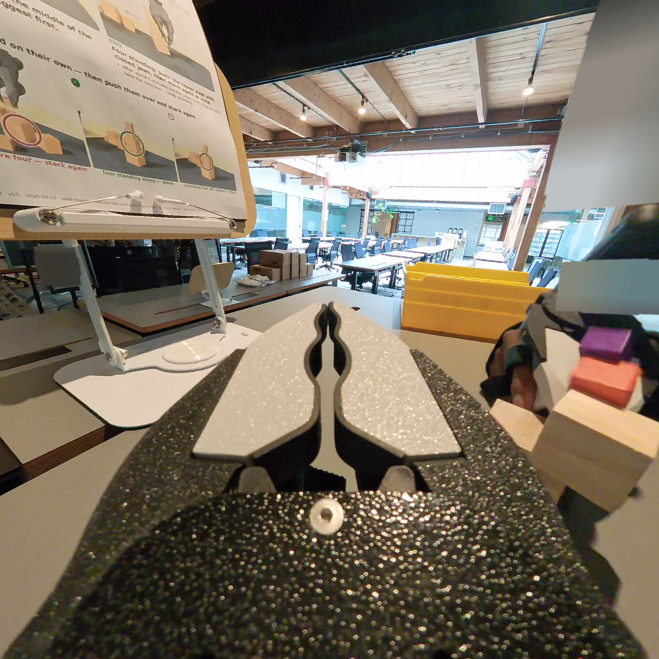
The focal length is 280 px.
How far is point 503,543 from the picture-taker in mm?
47

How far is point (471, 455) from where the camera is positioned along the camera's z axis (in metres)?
0.065

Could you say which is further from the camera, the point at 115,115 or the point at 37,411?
the point at 115,115

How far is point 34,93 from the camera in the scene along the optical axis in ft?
0.745

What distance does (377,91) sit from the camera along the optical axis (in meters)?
4.434

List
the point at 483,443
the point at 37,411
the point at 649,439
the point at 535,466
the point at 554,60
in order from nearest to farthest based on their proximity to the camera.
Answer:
the point at 483,443 → the point at 649,439 → the point at 535,466 → the point at 37,411 → the point at 554,60

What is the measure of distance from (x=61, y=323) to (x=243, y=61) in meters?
2.867

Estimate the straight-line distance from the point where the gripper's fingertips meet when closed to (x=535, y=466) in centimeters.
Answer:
16.0

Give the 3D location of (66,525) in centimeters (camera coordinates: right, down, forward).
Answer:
(-15.0, 11.2, 15.8)

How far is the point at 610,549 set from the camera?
16.8 cm

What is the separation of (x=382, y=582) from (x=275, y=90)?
20.613 ft

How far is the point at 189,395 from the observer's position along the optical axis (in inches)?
3.08

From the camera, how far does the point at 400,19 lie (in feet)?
6.570

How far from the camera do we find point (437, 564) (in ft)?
0.146

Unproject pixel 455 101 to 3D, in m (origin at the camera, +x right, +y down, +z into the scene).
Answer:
(2.133, -3.847, 4.664)

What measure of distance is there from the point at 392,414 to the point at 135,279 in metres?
2.553

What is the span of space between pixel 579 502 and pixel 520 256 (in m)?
5.990

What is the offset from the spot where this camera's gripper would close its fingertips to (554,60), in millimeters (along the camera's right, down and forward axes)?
(2803, -3346, 3306)

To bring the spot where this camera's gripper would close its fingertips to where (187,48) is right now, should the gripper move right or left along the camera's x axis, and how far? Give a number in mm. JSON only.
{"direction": "left", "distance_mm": 177}

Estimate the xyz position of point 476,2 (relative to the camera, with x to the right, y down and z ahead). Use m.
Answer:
(0.958, -2.132, 1.801)

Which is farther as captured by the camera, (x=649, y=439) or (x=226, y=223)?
(x=226, y=223)

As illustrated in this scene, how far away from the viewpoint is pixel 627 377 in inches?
6.69

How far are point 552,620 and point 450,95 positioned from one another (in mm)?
6127

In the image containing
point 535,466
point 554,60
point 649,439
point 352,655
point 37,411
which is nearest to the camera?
point 352,655

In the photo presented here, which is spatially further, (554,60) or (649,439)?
(554,60)

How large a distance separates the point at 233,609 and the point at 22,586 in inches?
7.09

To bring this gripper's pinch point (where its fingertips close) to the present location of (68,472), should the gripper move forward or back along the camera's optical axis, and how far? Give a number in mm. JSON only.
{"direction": "forward", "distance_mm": 45}
